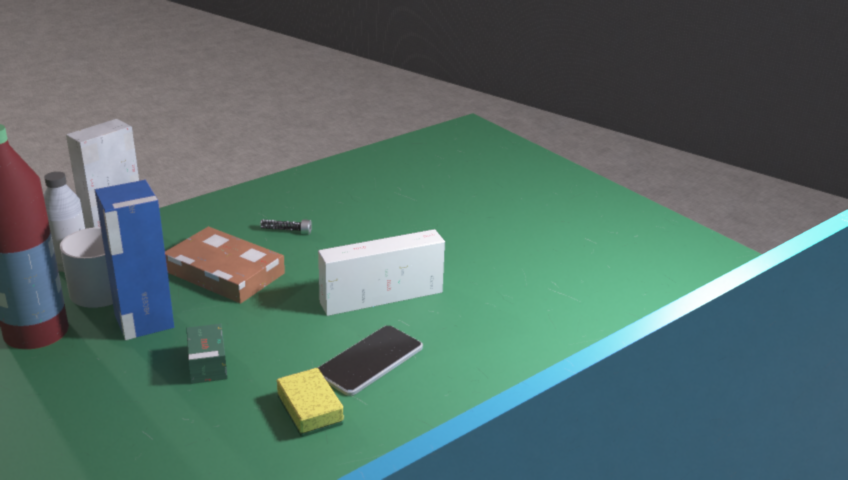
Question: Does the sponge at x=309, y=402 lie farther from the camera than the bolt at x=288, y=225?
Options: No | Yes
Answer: No

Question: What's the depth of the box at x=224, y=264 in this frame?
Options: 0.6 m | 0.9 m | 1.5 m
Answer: 1.5 m

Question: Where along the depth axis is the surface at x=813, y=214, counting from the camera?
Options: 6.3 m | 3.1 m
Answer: 3.1 m

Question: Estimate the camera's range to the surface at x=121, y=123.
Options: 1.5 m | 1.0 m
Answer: 1.5 m

